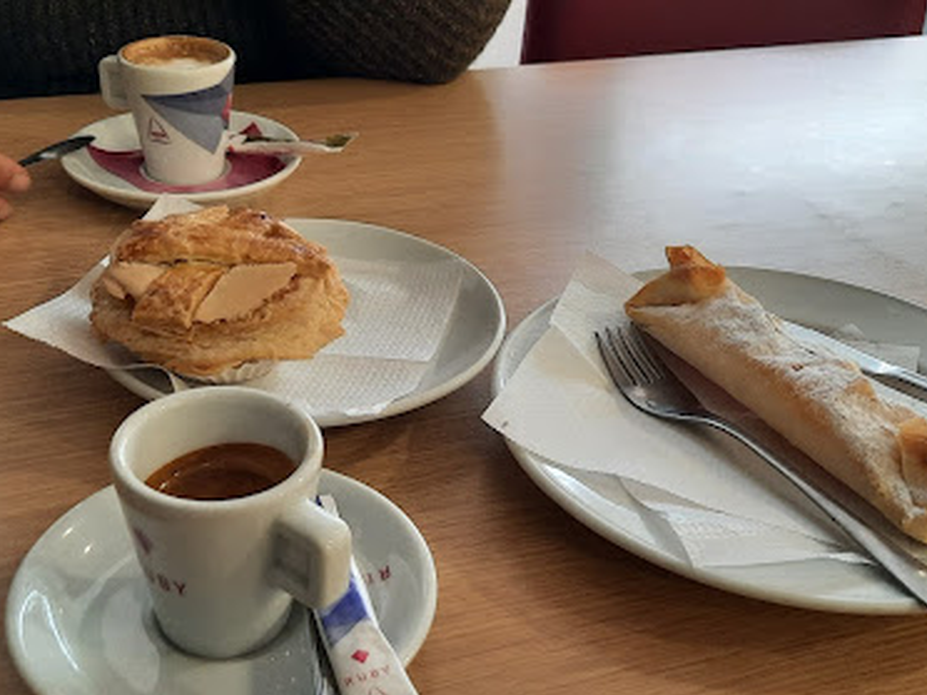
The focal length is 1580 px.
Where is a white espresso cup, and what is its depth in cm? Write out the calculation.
Position in the image: (228, 536)
Endpoints: (190, 392), (262, 643)
Size in the image = √((262 − 190)² + (643 − 392)²) = 261 px
Physical size ≈ 7.1 cm
Depth = focal length × physical size ÷ size in the image = 1580 × 7.1 ÷ 261 = 43.0 cm
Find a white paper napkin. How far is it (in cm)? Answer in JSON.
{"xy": [694, 457], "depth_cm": 53.8}
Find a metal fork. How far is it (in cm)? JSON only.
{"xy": [686, 407], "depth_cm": 56.6}
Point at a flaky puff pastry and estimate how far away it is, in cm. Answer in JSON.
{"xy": [826, 407], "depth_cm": 52.5}
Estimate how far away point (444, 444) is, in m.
0.56
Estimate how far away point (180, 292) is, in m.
0.57
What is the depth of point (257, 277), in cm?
58.5
